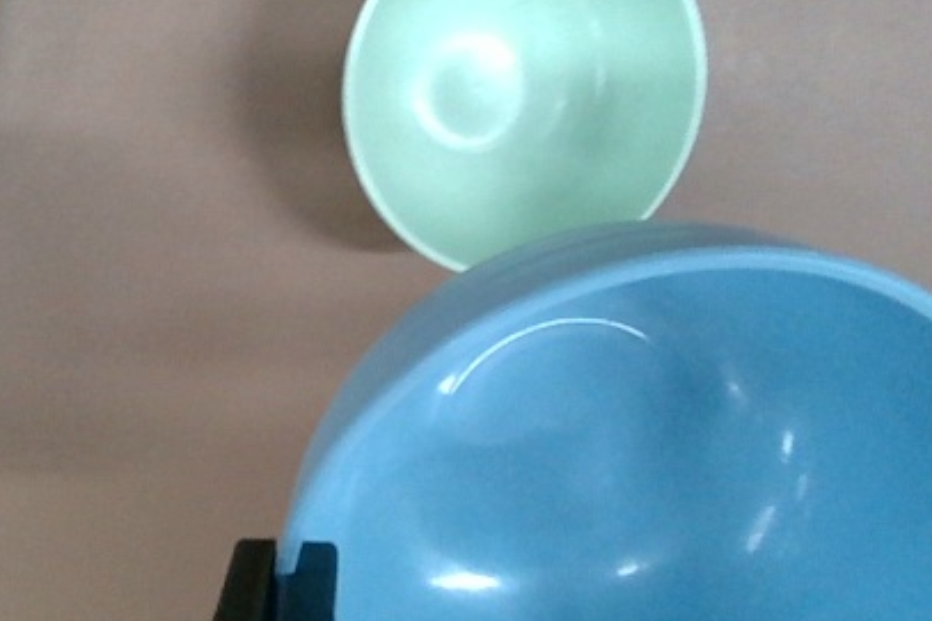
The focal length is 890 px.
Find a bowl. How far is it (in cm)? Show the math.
Pixel: (527, 67)
Edge pixels: (344, 119), (699, 18)
Size in pixels = sqrt((699 - 344)^2 + (119 - 18)^2) = 369 px
True size ≈ 13.4 cm
Distance = focal length * true size / size in pixels = 890 * 13.4 / 369 = 32.3 cm
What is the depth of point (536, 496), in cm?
20.7
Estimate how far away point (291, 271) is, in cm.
36.8
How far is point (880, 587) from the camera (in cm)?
17.5
